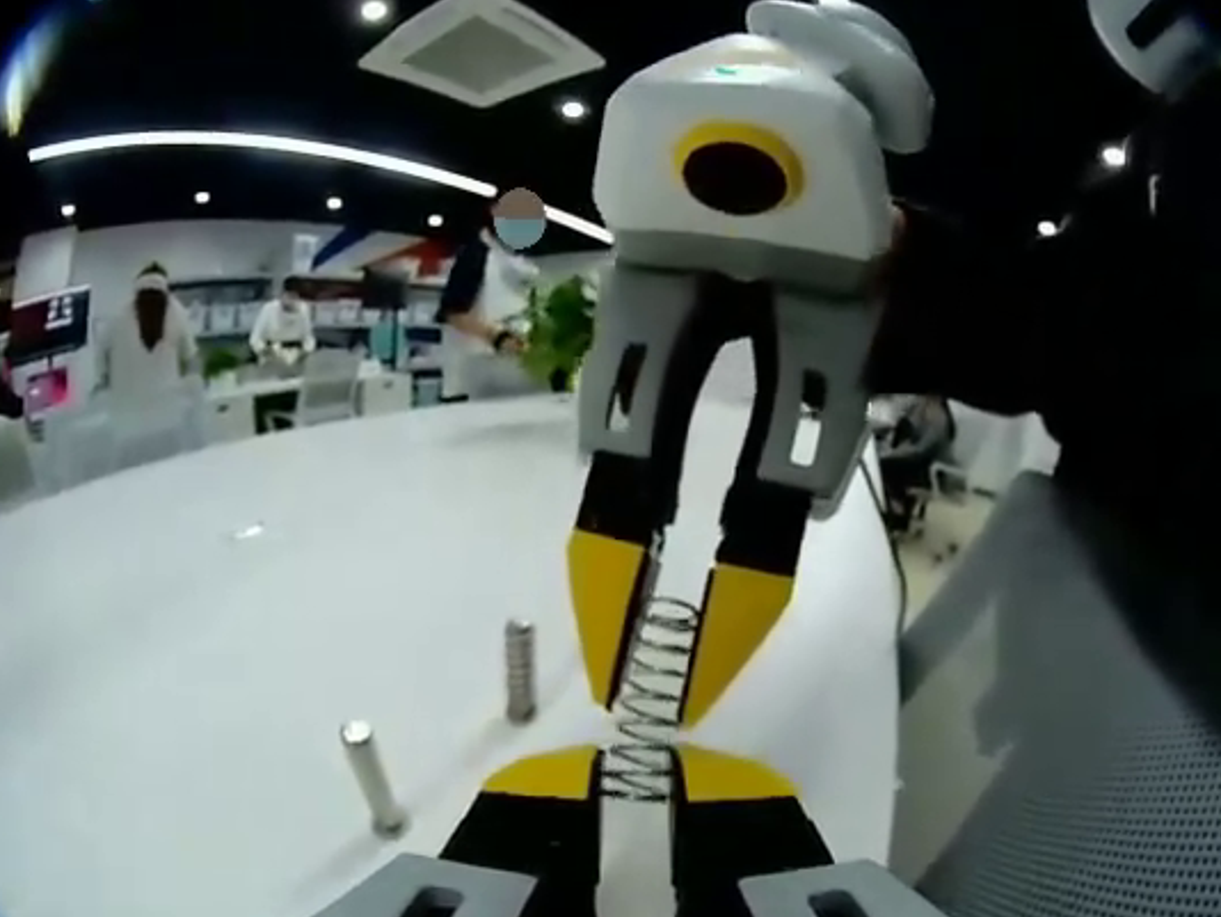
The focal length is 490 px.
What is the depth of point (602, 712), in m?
0.245
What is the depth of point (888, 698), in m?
0.271
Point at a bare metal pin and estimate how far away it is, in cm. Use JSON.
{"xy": [389, 822], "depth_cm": 14.3}
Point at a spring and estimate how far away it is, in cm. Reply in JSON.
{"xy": [648, 703], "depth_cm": 12.9}
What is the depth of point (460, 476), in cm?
65.8
